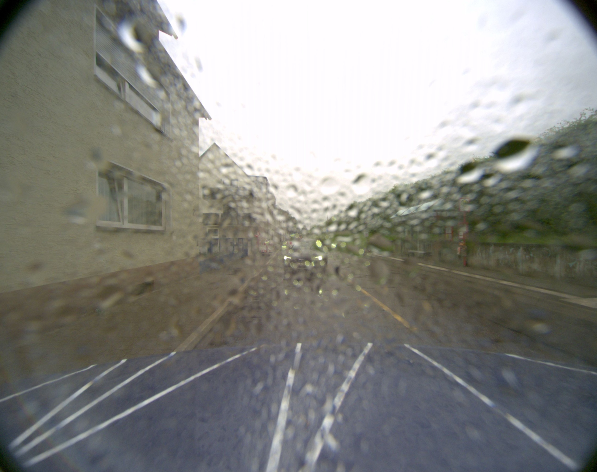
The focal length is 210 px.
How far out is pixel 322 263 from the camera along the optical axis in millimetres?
8587

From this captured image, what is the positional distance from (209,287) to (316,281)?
3715mm

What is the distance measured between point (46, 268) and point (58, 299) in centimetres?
52

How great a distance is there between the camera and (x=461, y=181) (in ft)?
37.4

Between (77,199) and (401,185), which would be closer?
(77,199)

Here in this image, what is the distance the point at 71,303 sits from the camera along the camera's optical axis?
11.6ft

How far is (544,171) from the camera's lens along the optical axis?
7784 mm

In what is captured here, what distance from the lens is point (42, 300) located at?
3135 millimetres

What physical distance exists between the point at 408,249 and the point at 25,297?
55.3ft

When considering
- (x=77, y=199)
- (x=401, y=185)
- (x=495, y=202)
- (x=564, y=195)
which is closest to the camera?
(x=77, y=199)

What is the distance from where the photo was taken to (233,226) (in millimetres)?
24501

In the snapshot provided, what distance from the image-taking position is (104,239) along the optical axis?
417 centimetres

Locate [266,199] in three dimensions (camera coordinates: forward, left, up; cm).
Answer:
(2460, 394, 461)

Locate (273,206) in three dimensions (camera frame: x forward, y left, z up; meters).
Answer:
(31.31, 3.98, 4.76)

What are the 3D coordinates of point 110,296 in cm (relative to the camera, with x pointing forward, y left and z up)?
(429, 387, -119)

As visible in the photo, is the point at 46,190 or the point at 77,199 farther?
the point at 77,199

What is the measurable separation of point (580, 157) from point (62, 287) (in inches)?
544

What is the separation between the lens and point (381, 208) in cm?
2133

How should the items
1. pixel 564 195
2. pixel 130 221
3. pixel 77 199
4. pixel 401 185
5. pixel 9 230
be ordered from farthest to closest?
pixel 401 185
pixel 564 195
pixel 130 221
pixel 77 199
pixel 9 230

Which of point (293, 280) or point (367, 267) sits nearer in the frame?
point (293, 280)

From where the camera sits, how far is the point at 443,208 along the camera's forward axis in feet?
32.2

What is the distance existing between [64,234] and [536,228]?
14257 mm

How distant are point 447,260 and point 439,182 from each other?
5221 millimetres
